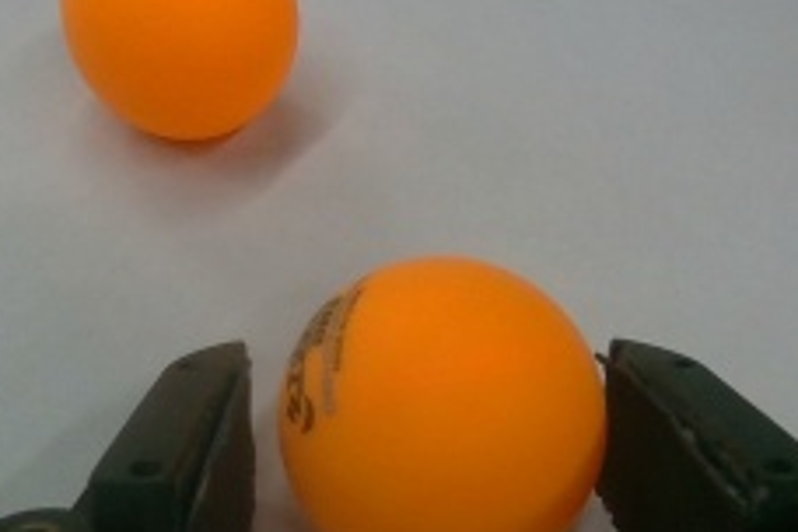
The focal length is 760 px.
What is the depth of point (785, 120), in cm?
16.6
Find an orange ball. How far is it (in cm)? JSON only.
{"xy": [442, 393], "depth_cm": 6.8}
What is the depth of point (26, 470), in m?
0.108
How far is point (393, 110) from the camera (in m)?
0.154
